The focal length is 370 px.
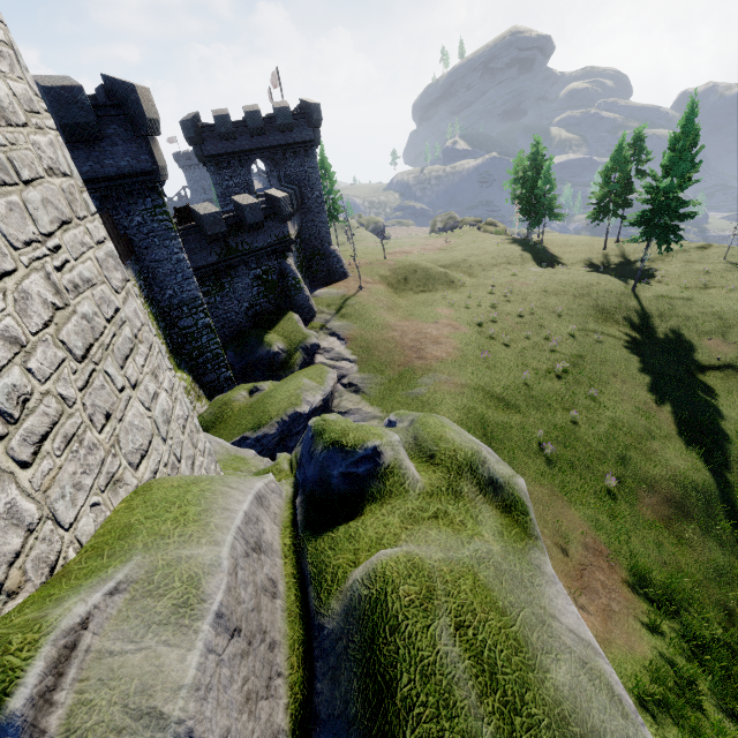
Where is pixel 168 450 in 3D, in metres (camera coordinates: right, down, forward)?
(-2.73, 1.11, 5.03)

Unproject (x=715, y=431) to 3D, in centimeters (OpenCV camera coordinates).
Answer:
(2092, 379, 2228)

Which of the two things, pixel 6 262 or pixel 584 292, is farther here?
pixel 584 292

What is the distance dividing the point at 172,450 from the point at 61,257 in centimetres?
270

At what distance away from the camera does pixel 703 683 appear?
12.0 meters

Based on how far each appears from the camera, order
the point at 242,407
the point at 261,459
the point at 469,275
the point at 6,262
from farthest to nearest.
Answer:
the point at 469,275, the point at 242,407, the point at 261,459, the point at 6,262

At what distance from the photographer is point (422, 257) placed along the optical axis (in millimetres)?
49281

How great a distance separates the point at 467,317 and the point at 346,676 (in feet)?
99.8

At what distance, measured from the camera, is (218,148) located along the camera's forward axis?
3194 centimetres

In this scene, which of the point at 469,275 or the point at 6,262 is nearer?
the point at 6,262

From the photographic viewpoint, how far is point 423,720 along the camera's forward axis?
2.33 metres

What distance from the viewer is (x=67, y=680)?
6.43ft

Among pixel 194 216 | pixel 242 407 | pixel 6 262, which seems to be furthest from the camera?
pixel 194 216

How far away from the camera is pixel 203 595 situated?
105 inches

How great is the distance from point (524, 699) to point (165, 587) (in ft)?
8.73

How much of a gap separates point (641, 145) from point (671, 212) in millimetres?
22172

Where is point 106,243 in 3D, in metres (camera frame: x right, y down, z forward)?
(-3.45, -1.64, 4.85)

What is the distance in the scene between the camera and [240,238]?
26.3m

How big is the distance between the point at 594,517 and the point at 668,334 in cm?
2140

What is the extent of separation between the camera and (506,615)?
3.23 m

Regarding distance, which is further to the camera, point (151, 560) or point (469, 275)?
point (469, 275)

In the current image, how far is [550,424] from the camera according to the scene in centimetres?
2142

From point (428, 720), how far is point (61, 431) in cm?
341
